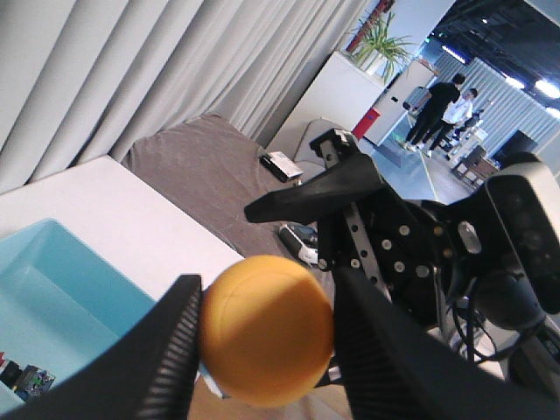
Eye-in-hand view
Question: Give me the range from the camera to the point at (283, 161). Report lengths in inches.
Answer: 62.1 inches.

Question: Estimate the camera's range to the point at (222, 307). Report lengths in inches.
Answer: 4.2 inches.

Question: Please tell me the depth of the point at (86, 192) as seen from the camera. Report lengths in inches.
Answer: 35.6 inches.

